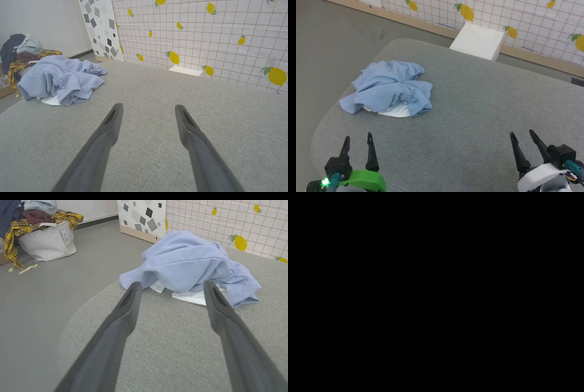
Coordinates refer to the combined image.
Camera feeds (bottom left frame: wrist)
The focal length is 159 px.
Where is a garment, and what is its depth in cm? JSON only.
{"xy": [187, 262], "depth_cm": 26.9}
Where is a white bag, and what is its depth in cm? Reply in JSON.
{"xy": [49, 243], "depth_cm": 101.9}
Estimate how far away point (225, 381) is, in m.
0.196
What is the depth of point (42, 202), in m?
0.950
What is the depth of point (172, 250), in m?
0.299
